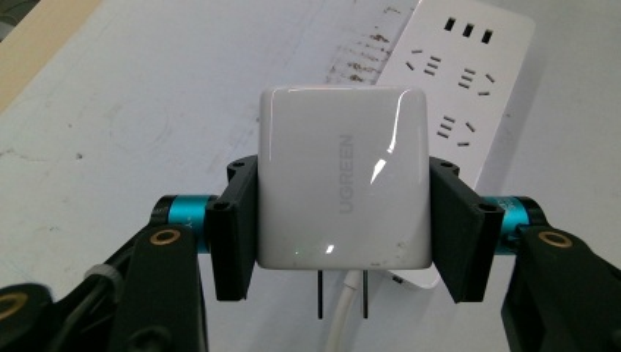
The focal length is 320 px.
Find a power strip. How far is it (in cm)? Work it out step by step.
Position in the image: (459, 94)
Opposite edges: (388, 60), (506, 105)
Size in pixels = √((506 - 388)² + (105 - 60)²) = 126 px
Actual size ≈ 8.5 cm
Depth = focal length · actual size / size in pixels = 320 · 8.5 / 126 = 21.6 cm
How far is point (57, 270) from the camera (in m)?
0.229
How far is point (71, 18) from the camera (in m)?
0.309
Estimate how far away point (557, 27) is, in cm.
26.2
